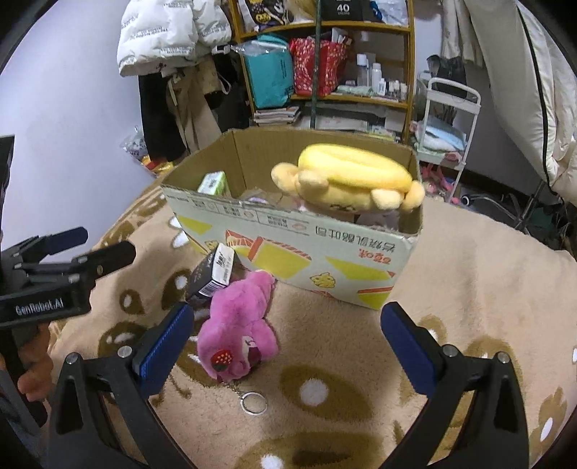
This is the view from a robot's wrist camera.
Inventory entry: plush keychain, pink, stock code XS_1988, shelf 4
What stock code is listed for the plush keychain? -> XS_1988
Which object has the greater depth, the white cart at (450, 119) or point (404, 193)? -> the white cart at (450, 119)
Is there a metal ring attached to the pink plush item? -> Yes, a metal ring is attached to it by a short chain.
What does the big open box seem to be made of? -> It seems to be made of cardboard.
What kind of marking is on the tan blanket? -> It has brown flower-like shapes with pale centers.
